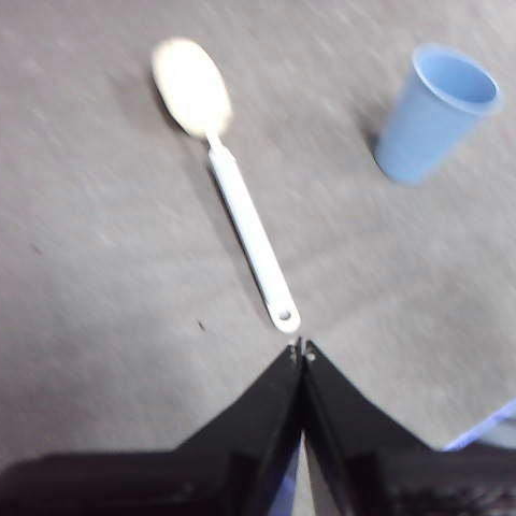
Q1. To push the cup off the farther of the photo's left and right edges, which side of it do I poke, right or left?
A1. right

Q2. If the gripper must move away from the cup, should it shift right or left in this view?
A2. left

